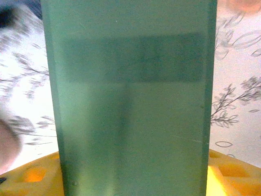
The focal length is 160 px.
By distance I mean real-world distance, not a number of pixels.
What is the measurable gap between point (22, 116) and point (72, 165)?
0.350 ft

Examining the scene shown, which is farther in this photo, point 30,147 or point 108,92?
point 30,147

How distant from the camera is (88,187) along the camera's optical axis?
65mm

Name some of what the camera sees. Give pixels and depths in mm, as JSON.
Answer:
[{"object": "thin green rectangular book", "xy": [130, 102], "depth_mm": 57}]

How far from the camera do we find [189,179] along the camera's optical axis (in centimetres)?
6.0

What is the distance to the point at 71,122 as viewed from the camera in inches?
2.39

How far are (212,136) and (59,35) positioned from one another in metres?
0.12

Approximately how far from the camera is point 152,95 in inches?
2.21

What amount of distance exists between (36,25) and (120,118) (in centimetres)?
12.6

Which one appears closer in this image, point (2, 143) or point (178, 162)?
point (178, 162)

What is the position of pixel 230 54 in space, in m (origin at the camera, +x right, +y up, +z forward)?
(0.070, 0.031, 0.112)

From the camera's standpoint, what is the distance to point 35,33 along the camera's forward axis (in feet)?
0.44

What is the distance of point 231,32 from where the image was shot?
0.362 ft

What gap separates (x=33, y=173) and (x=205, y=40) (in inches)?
3.19

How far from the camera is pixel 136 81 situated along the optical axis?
5.6 centimetres

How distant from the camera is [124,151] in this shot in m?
0.06

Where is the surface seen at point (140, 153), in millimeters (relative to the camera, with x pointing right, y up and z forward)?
(3, -21, 60)

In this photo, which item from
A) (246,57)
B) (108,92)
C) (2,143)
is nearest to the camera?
(108,92)
